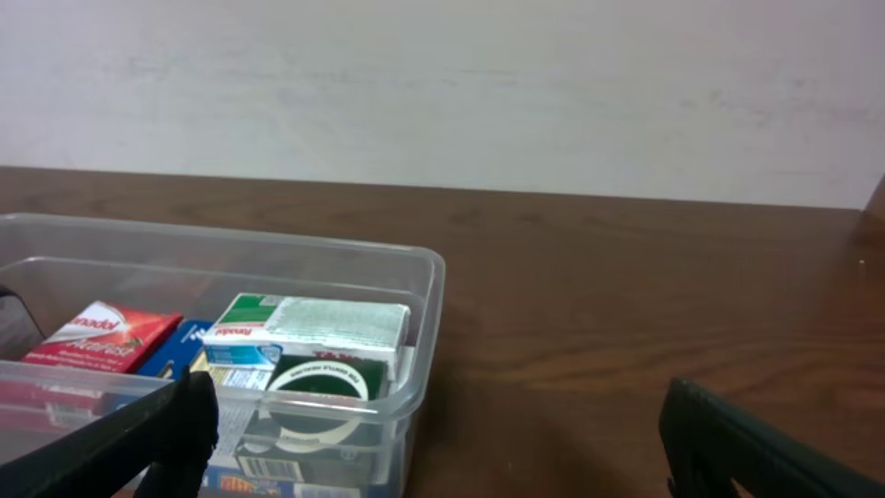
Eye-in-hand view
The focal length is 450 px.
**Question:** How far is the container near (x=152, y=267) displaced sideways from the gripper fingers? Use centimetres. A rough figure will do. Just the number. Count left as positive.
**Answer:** +20

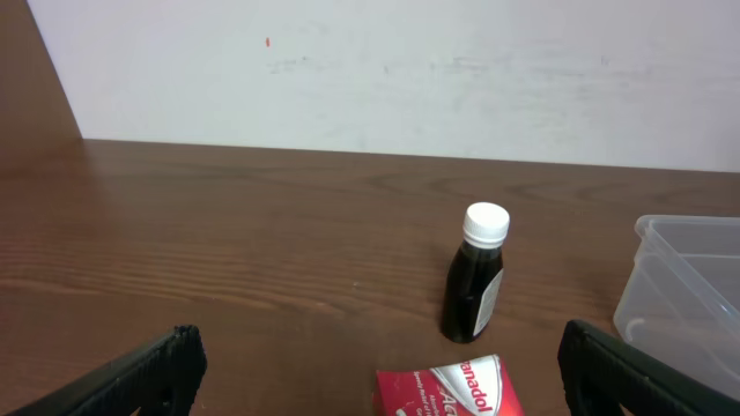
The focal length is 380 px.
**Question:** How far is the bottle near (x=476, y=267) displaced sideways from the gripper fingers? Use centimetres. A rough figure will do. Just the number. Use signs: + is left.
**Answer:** -7

